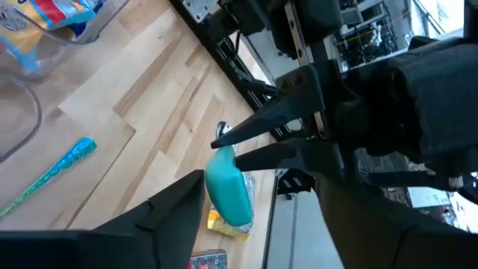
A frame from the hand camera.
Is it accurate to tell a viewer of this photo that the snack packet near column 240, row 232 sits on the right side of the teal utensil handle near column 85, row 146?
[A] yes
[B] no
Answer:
A
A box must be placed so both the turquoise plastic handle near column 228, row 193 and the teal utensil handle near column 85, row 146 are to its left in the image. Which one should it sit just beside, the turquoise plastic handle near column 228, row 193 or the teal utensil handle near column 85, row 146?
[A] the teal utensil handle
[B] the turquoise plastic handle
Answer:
B
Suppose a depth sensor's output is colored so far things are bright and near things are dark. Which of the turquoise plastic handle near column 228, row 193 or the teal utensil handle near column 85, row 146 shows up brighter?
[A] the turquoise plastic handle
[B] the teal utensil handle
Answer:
B
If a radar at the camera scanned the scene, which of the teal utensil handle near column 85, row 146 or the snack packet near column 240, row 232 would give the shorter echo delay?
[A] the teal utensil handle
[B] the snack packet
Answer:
A
